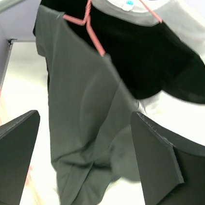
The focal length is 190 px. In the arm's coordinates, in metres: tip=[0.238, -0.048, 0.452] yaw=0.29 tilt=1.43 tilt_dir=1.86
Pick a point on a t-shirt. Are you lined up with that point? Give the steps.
T-shirt: at (83, 119)
Where the gripper would land, going straight down: (82, 179)
Gap right in the image ≈ -0.002 m
Gap up in the image ≈ 0.116 m
Image right, in the arm's axes = (cos(yaw), sin(yaw)) = (cos(0.29), sin(0.29)) = (0.958, 0.286)
Image up, in the arm's axes = (-sin(yaw), cos(yaw)) = (-0.286, 0.958)
Move = gap right × image right + gap up × image up = -0.002 × (0.958, 0.286) + 0.116 × (-0.286, 0.958) = (-0.035, 0.111) m
New position = tip + move = (0.238, -0.048) + (-0.035, 0.111) = (0.203, 0.063) m
Distance to move = √((-0.035)² + 0.111²) = 0.116 m
Lined up (within 0.02 m)? 0.116 ≥ 0.02, so no
